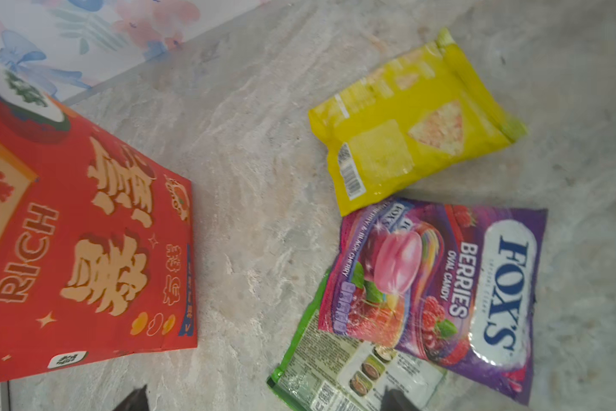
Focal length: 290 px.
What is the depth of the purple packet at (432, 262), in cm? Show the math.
True span ≈ 11.8 cm
Opposite edges: (424, 359), (438, 203)
Apparent span = √((438 - 424)² + (359 - 203)²) = 157 px
Distance from the camera = focal length · true span / apparent span = 290 · 11.8 / 157 = 21.8 cm
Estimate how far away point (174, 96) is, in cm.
44.9
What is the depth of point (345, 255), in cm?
26.5
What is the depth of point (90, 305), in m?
0.223
